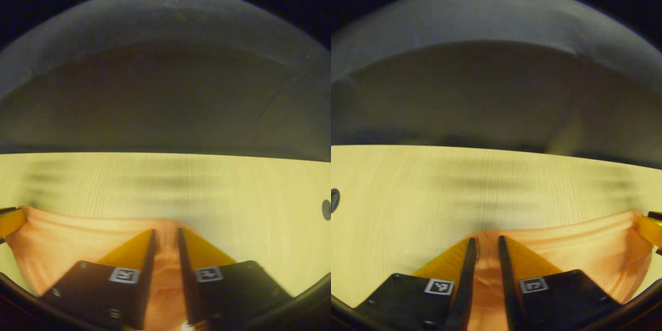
The peach-orange shirt at <587, 249> — depth?
[A] 17.3 cm
[B] 8.3 cm
A
From this vantage point, how far off is the dark booth wall at <486, 100>?
[A] 19.4 cm
[B] 38.6 cm
A
distance camera the spot at pixel <542, 84>
[A] 5.1 cm
[B] 16.9 cm
[C] 30.7 cm
[D] 9.3 cm
B
How far is the dark booth wall at <486, 100> to the pale wooden table at <409, 196>?
[A] 20.3 cm
[B] 13.2 cm
A
